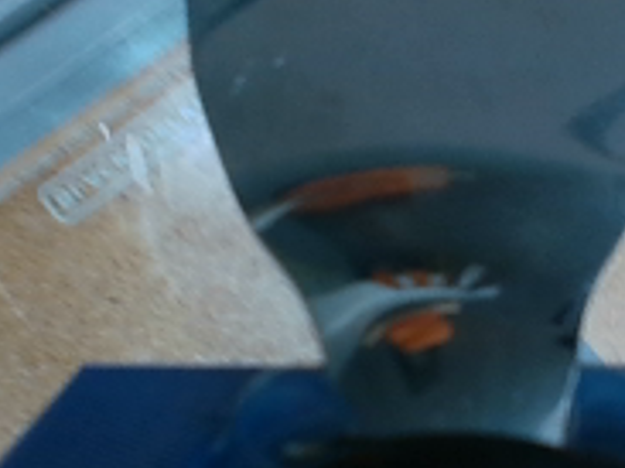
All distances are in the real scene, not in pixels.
<question>Could you work out the distance between point (66, 315) and point (175, 353)? Reply in plain English.</question>
<answer>Straight line: 1.4in.</answer>
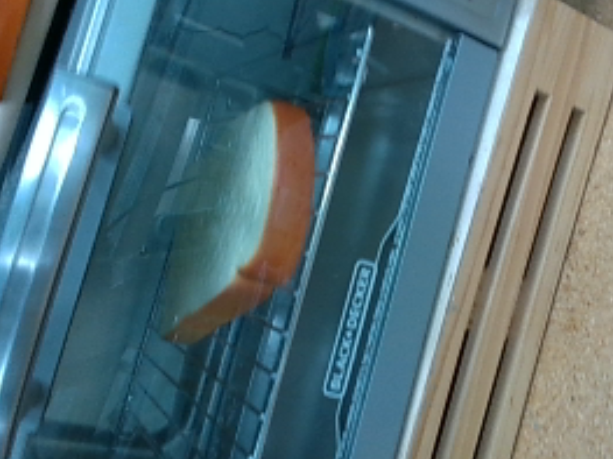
<question>Could you work out the distance between point (378, 406) and the oven at (439, 145)? Reply in plain English.</question>
<answer>Straight line: 4.9in.</answer>
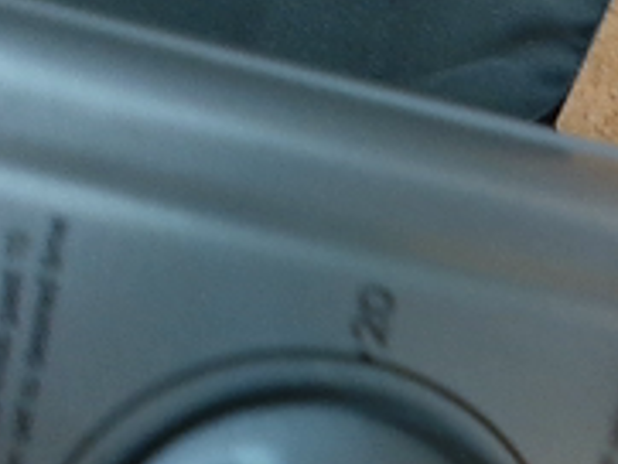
<question>Could you work out the distance between point (312, 325) and point (565, 322)? Reply in plain English.</question>
<answer>Straight line: 0.8in.</answer>
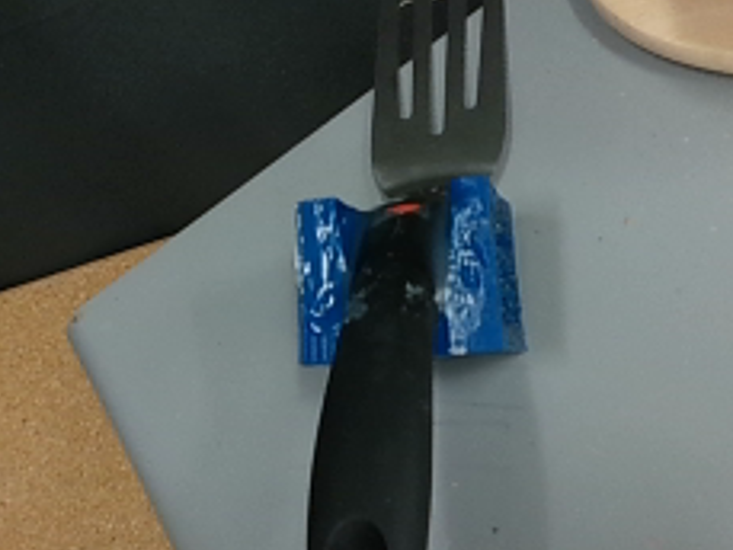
<question>Could you work out the distance between point (180, 177) and the black spatula at (404, 279)? Reply in plain English.</question>
<answer>Straight line: 15.2in.</answer>
